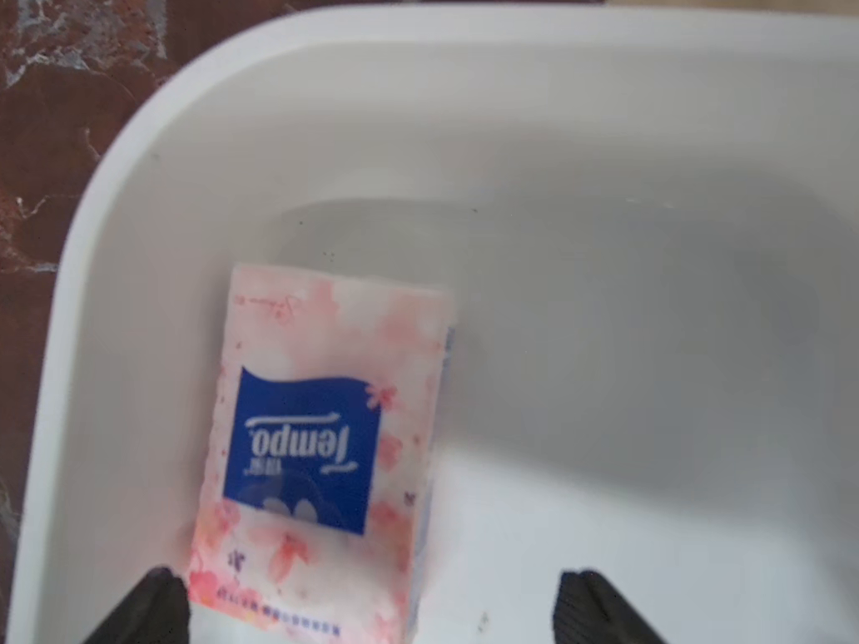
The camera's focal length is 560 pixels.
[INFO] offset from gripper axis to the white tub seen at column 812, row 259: 9.9 cm to the right and 3.4 cm up.
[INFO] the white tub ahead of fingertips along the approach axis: 5.2 cm.
